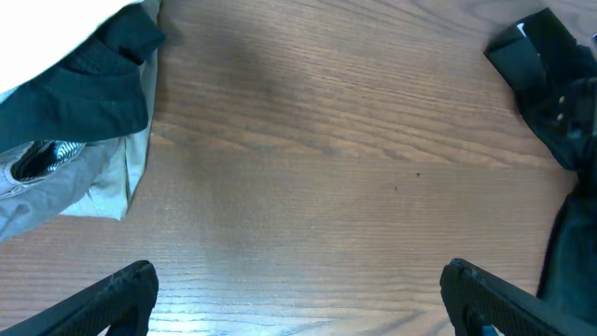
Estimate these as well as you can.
- The grey garment at 30,208 — left of the gripper or not?
A. No
B. Yes
- B
- How far must you still advance to be level with the grey garment at 30,208?
A. 2.6 centimetres
B. 5.2 centimetres
C. 10.5 centimetres
D. 21.3 centimetres
- C
